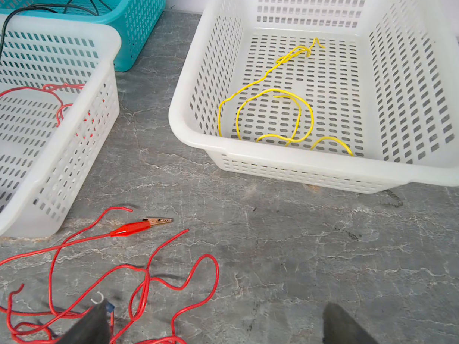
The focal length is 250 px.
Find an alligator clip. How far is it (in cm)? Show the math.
Pixel: (135, 227)
Edges: (110, 235), (164, 218)
Span in pixels = √((164 − 110)² + (235 − 218)²) = 57 px
Real span ≈ 6.1 cm
Depth = focal length × real span / span in pixels = 250 × 6.1 / 57 = 26.8 cm
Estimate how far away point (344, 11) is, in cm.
39.8
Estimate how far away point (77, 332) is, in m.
0.075
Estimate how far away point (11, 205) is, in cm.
20.1
